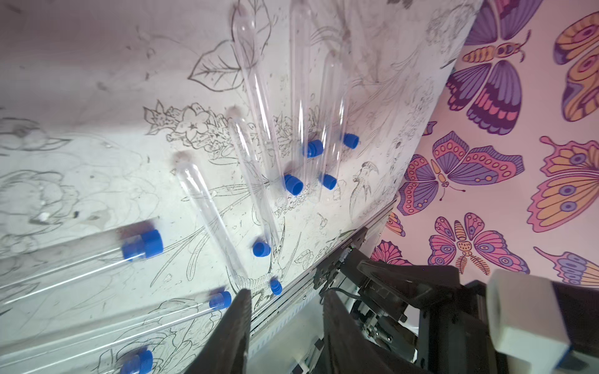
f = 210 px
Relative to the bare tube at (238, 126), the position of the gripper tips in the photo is lower.
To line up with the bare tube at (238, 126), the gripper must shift left.
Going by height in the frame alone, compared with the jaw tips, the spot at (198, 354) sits lower.
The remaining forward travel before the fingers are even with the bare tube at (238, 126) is 9 centimeters.
